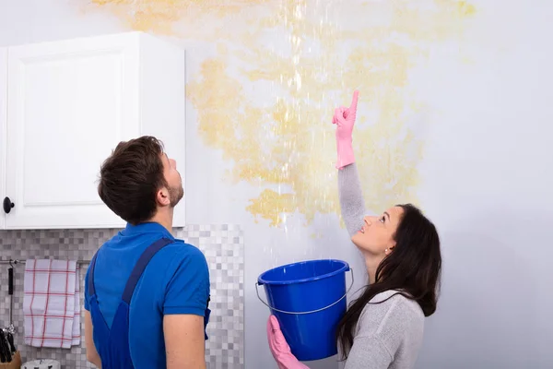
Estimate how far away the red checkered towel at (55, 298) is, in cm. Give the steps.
Opposite edges: (50, 259), (50, 347)
Real size ≈ 37.8 cm
Apparent size = 347 - 259 = 88 px
Focal length ≈ 600 px
Distance from the camera = focal length × real size / apparent size = 600 × 37.8 / 88 = 257.7 cm
